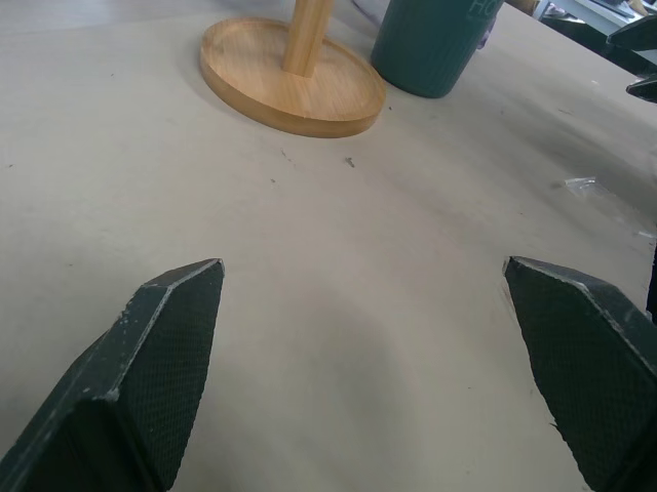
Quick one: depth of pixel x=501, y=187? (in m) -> Roughly 0.253 m.
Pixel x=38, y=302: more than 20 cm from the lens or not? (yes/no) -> no
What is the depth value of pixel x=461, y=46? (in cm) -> Roughly 27.9 cm.
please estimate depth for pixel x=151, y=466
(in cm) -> 6.2 cm or so.
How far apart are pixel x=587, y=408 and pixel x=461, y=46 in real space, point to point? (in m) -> Close to 0.273 m.
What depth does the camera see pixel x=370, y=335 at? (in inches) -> Roughly 5.8 in.
